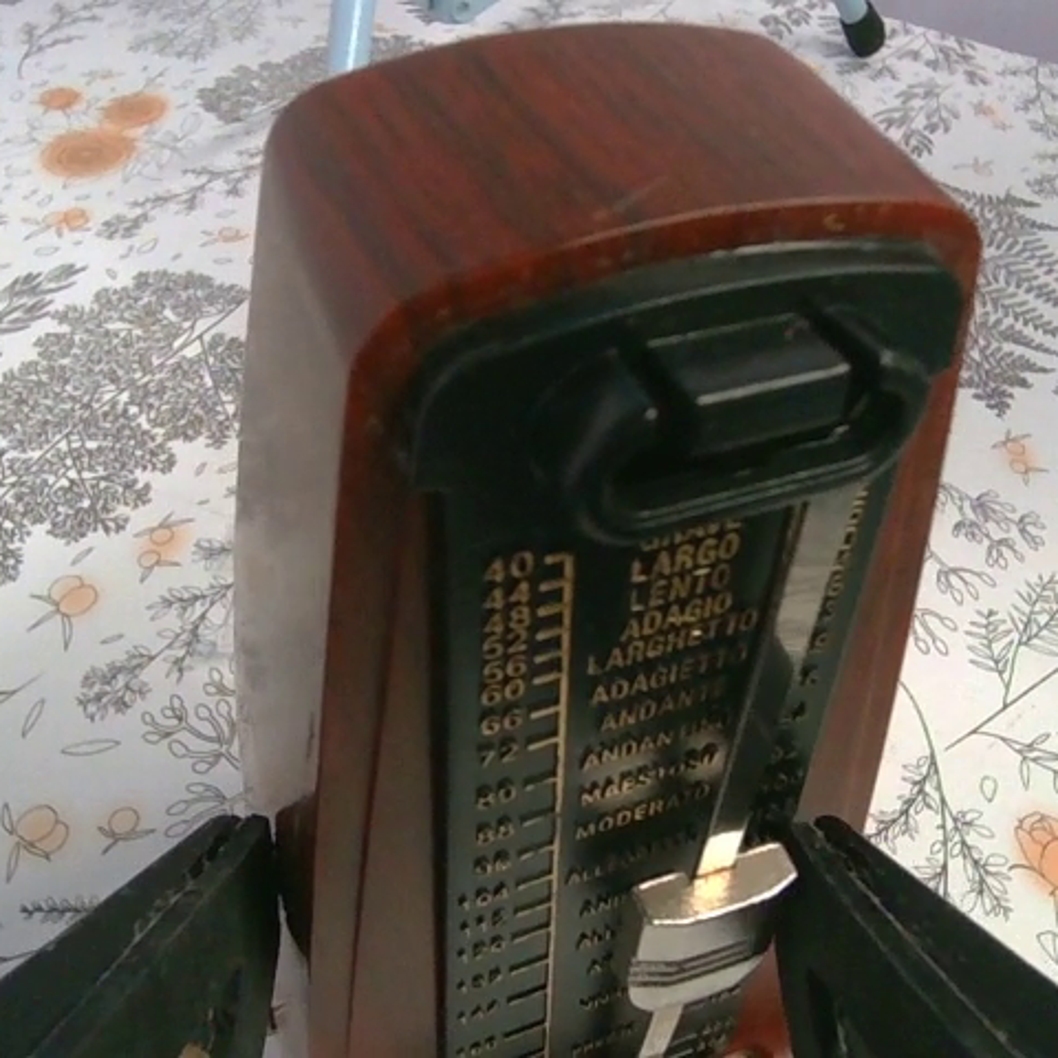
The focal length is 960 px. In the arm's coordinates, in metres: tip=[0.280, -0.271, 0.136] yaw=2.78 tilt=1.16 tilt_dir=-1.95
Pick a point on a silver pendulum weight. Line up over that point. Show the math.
Silver pendulum weight: at (710, 915)
Where the gripper would land: (531, 871)
Gap right in the image ≈ 0.015 m
Gap up in the image ≈ -0.007 m
Image right, in the arm's axes = (cos(yaw), sin(yaw)) = (cos(2.78), sin(2.78)) = (-0.935, 0.354)
Image up, in the arm's axes = (-sin(yaw), cos(yaw)) = (-0.354, -0.935)
Move = gap right * image right + gap up * image up = 0.015 * (-0.935, 0.354) + (-0.007) * (-0.354, -0.935) = (-0.012, 0.012) m
New position = tip + move = (0.280, -0.271) + (-0.012, 0.012) = (0.268, -0.259) m
Distance to move = sqrt((-0.012)^2 + 0.012^2) = 0.017 m
Lined up to begin with (within 0.02 m)? 0.017 < 0.02, so yes
